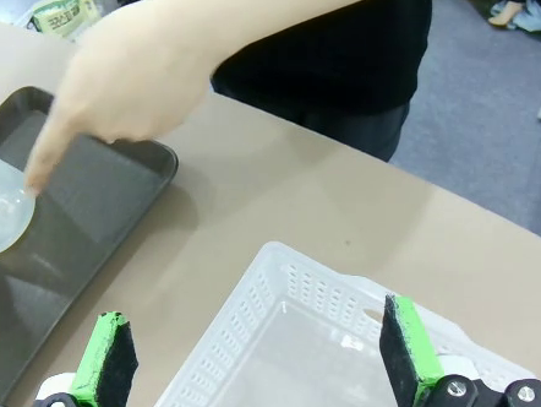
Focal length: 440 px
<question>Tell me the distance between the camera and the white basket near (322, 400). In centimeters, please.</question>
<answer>I'd say 31.8 centimetres.</answer>
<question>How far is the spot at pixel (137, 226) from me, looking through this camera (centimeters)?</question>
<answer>Roughly 41.4 centimetres.</answer>
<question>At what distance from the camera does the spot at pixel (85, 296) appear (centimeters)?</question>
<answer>I'd estimate 37.9 centimetres.</answer>
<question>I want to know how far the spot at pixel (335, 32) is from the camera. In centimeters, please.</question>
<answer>46.9 centimetres.</answer>
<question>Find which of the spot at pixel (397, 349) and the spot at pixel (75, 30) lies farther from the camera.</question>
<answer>That's the spot at pixel (75, 30).</answer>
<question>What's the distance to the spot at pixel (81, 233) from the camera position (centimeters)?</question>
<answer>It's 40.8 centimetres away.</answer>
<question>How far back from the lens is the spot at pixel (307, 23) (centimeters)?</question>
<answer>Maybe 46.8 centimetres.</answer>
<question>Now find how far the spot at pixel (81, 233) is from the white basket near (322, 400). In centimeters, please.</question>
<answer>That's roughly 27.1 centimetres.</answer>
